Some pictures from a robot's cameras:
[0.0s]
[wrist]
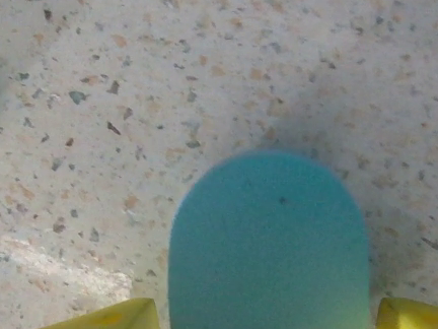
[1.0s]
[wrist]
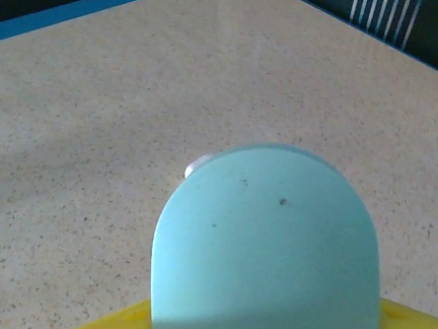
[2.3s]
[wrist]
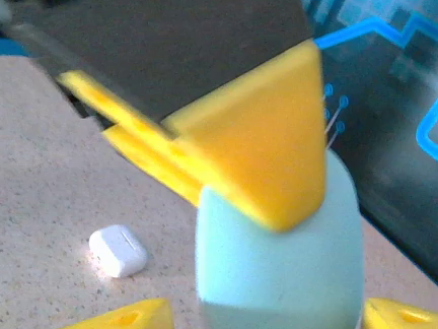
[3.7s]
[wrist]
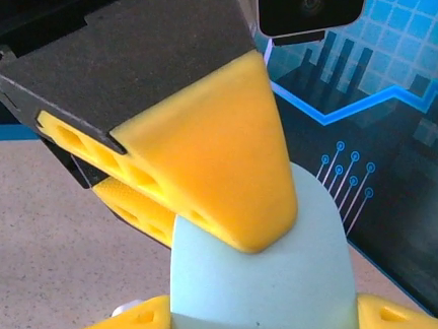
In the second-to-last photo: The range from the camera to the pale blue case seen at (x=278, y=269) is 0.086 m.
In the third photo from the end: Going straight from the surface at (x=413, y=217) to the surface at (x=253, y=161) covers 0.369 m.
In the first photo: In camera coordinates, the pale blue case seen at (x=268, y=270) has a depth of 0.076 m.
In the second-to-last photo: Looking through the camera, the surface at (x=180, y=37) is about 0.077 m away.
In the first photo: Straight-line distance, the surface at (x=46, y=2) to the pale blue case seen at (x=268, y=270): 0.084 m.
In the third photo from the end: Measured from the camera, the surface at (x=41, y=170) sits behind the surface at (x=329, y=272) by 0.374 m.
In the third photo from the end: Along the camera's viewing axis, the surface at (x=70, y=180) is 0.427 m out.
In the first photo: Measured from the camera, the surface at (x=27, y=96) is 0.107 m away.
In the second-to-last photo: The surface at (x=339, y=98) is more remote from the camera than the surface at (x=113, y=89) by 0.588 m.
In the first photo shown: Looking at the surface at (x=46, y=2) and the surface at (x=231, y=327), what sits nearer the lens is the surface at (x=231, y=327).
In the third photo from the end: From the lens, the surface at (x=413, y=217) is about 0.380 m away.
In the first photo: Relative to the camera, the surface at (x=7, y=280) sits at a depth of 0.113 m.
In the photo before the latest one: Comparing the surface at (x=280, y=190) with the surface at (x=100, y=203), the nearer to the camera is the surface at (x=280, y=190).
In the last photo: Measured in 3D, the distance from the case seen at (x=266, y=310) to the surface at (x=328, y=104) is 0.683 m.
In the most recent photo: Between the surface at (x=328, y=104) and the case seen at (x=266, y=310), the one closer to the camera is the case seen at (x=266, y=310).
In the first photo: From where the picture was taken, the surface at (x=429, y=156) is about 0.092 m away.
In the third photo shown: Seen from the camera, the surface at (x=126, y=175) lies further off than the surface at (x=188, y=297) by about 0.119 m.
